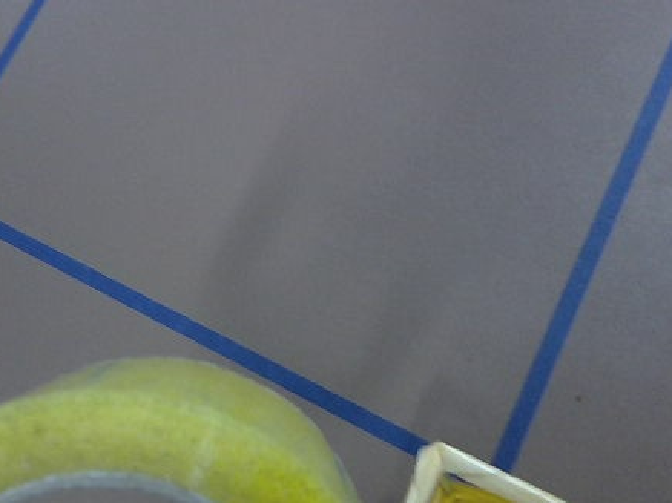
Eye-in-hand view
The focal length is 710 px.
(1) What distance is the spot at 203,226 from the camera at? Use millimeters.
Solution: It's about 422 millimeters away.
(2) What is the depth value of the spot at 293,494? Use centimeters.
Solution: It's 10.3 centimeters away.
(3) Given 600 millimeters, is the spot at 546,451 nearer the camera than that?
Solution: Yes
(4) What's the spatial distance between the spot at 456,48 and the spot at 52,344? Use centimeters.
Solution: I get 30.1 centimeters.
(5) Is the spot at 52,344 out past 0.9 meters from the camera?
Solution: No
